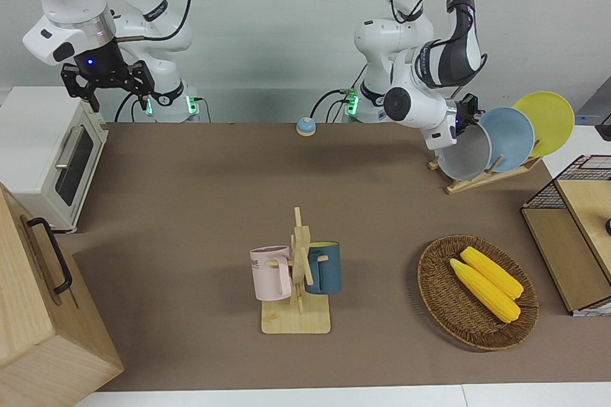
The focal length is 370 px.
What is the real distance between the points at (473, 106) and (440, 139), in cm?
16.7
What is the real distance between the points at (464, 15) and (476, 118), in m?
0.341
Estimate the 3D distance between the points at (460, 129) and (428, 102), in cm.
25.2
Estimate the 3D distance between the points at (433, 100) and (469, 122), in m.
0.241
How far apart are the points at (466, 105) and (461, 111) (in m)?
0.049
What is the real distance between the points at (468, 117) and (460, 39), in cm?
28.4
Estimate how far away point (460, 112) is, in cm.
89.4
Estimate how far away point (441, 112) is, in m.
0.835
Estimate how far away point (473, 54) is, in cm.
72.8
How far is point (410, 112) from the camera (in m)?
0.785
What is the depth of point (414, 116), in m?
0.792
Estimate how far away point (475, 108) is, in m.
0.954
